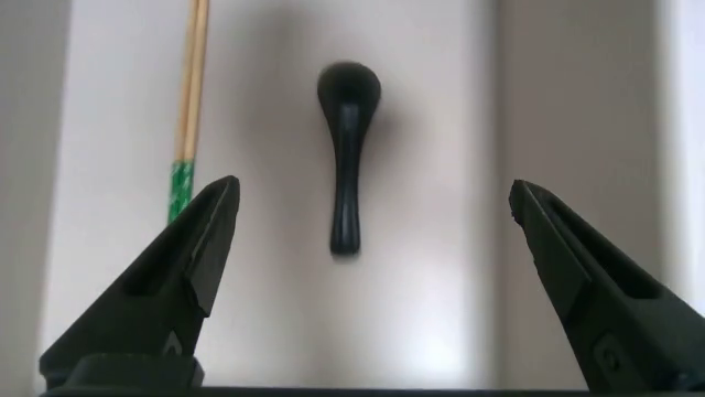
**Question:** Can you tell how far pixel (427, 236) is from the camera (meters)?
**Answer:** 0.283 meters.

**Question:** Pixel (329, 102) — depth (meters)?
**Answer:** 0.281 meters.

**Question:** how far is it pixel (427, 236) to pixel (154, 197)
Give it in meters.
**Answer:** 0.215 meters.

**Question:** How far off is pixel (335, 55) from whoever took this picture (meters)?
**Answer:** 0.288 meters.

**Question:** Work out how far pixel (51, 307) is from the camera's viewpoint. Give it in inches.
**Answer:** 10.5 inches.

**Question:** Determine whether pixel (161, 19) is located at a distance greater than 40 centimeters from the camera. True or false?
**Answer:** False.

